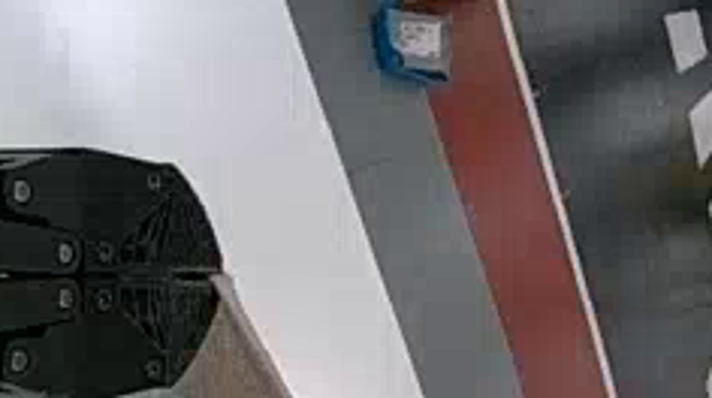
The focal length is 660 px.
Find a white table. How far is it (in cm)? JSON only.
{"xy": [251, 143], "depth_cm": 55.2}
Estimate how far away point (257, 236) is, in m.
0.543
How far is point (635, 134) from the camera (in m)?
4.570
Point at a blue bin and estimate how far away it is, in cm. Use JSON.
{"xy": [387, 40], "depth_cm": 206.4}
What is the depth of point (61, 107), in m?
0.420
